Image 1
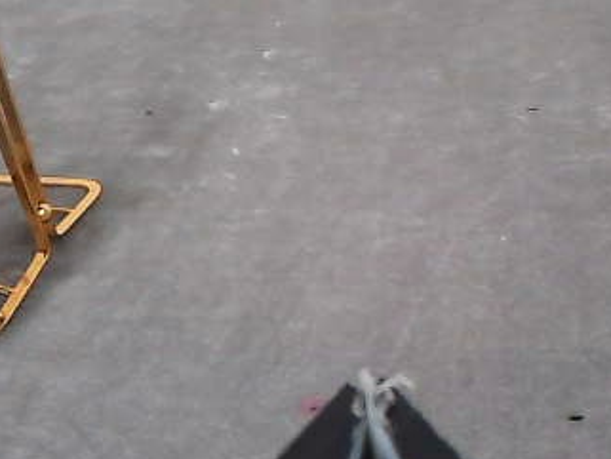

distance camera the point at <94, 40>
24.3 in

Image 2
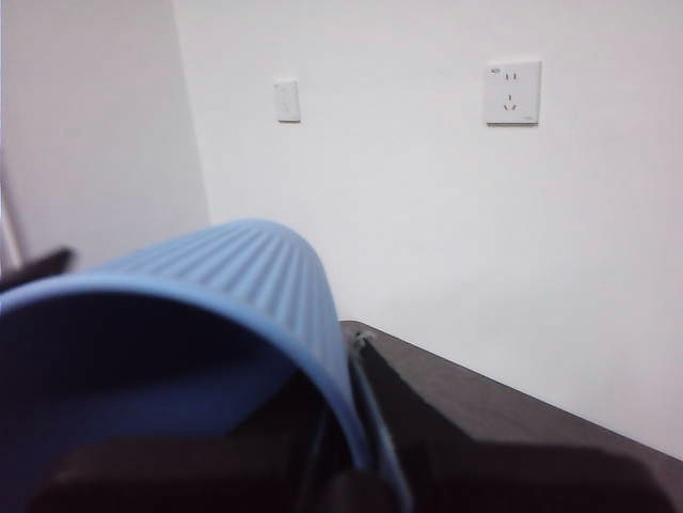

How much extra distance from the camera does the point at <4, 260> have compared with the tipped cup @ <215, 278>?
36.7 in

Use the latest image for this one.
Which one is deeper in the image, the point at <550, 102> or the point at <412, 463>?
the point at <550, 102>

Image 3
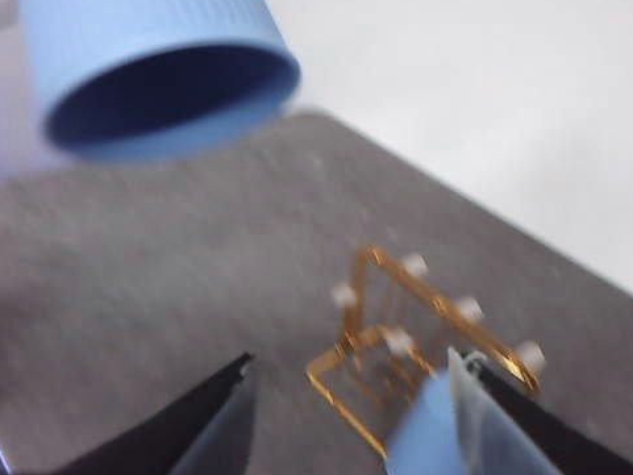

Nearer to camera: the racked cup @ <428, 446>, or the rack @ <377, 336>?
the racked cup

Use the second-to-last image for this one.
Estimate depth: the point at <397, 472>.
2.9 in

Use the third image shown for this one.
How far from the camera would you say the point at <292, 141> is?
43.5 in

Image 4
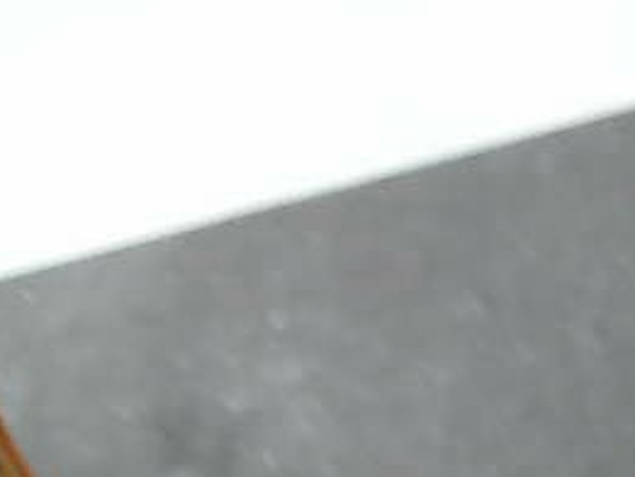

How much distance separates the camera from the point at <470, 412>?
19.4 in

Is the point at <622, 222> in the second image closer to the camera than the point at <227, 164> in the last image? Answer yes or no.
yes

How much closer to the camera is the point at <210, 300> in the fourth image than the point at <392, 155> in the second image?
8.2 in

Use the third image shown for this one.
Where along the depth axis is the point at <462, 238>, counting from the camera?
36.0 in

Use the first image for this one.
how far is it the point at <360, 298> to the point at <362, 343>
1.1 in

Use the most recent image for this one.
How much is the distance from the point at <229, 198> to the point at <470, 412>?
14.2 in

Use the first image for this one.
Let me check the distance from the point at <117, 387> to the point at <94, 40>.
14.4 in

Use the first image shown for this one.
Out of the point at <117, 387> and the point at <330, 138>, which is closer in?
the point at <117, 387>

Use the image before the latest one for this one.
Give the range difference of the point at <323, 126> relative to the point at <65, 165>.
7.8 in

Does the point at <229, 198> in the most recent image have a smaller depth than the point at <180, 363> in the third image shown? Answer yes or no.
no

